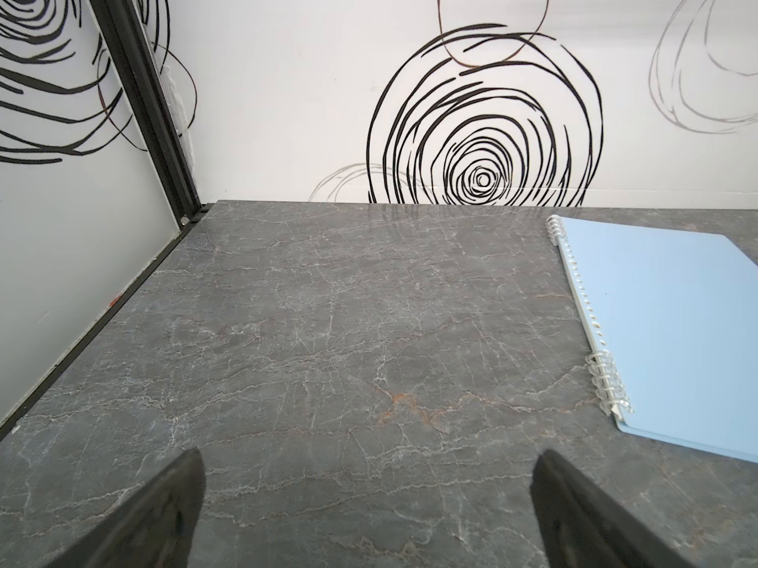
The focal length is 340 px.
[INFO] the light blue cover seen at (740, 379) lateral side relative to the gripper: right
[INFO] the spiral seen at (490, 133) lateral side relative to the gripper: right
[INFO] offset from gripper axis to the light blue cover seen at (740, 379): right 26.9 cm and down 9.1 cm
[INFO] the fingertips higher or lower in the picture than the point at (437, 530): higher
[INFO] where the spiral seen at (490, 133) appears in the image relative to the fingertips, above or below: above
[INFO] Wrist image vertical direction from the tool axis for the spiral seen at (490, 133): up
